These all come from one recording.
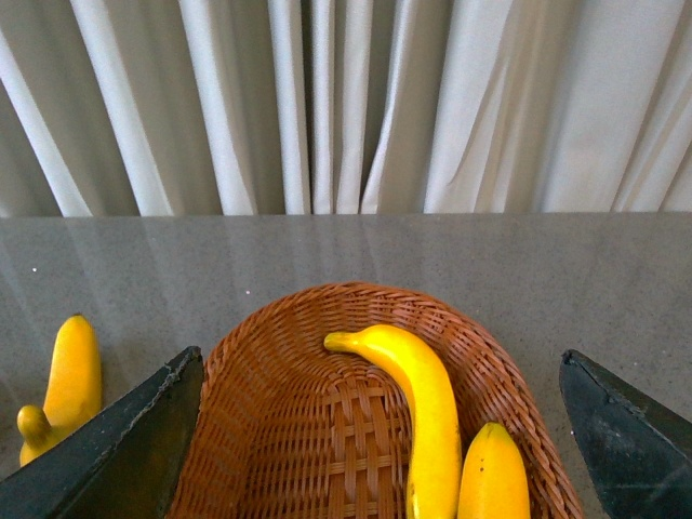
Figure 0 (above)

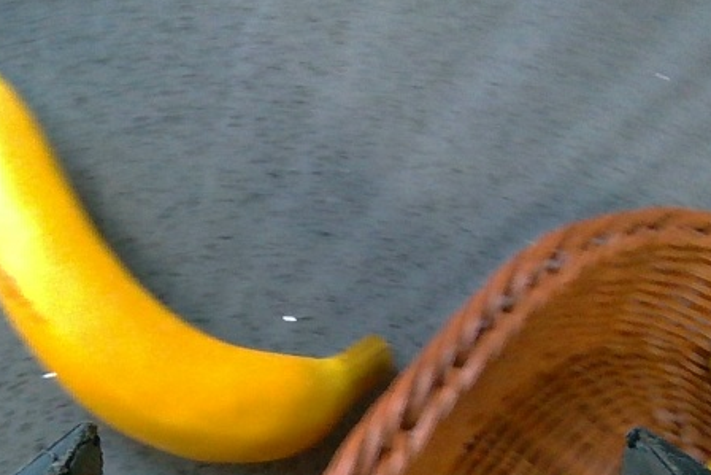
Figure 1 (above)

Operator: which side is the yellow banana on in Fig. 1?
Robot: left
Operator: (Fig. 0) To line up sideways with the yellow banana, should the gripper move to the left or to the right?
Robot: right
